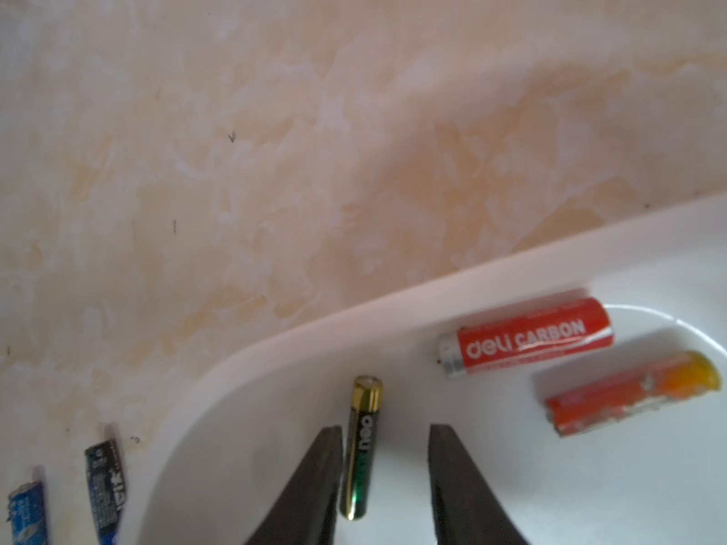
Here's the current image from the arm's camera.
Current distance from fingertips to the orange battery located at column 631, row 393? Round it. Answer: 7 cm.
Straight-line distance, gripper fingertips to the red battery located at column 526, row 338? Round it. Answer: 5 cm.
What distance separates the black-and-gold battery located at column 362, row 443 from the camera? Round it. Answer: 11 cm.
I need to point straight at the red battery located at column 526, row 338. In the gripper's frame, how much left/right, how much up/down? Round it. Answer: 4 cm right, 3 cm up.
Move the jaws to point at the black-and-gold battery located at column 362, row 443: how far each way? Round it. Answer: 1 cm left, 1 cm down.
